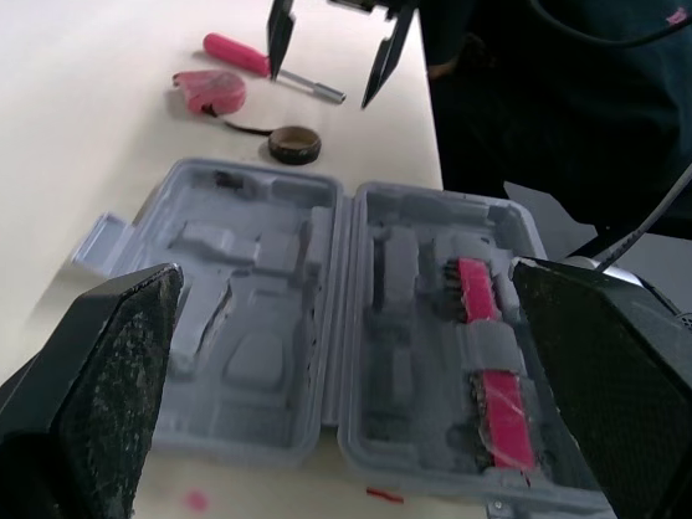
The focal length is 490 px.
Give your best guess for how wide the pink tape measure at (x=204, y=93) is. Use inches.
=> About 2.2 in.
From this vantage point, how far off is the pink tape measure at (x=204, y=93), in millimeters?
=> About 424 mm.
